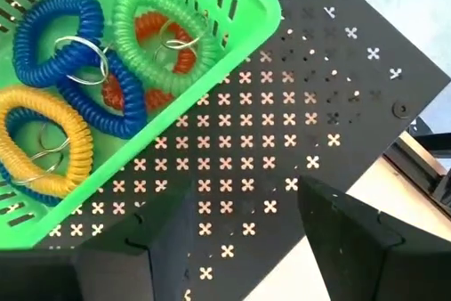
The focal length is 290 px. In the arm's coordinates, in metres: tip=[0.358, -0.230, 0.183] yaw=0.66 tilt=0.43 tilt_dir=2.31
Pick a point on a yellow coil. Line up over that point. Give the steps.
Yellow coil: pixel (20, 95)
Where the gripper would land: (245, 180)
Offset right in the picture ≈ -0.112 m
Offset up in the picture ≈ 0.041 m
Picture right, in the arm's axes = (cos(yaw), sin(yaw)) = (cos(0.66), sin(0.66)) = (0.790, 0.613)
Picture up, in the arm's axes = (-sin(yaw), cos(yaw)) = (-0.613, 0.790)
Move = offset right × picture right + offset up × picture up = -0.112 × (0.790, 0.613) + 0.041 × (-0.613, 0.790) = (-0.114, -0.036) m
Goal = tip + move = (0.358, -0.230) + (-0.114, -0.036) = (0.244, -0.266) m
Distance to move = √((-0.114)² + (-0.036)²) = 0.120 m
Already lined up (within 0.02 m)? 0.120 ≥ 0.02, so no
